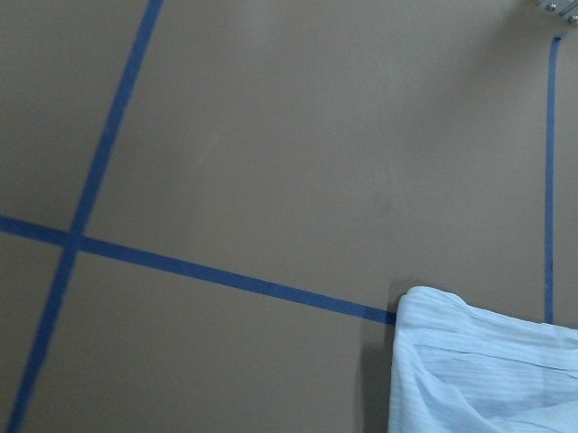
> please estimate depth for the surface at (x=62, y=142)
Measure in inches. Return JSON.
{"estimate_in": 11.8}
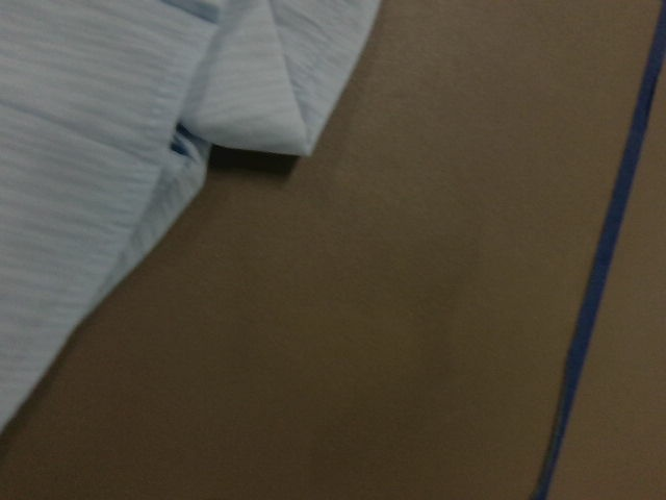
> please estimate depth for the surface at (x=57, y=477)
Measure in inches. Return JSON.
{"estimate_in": 6.1}
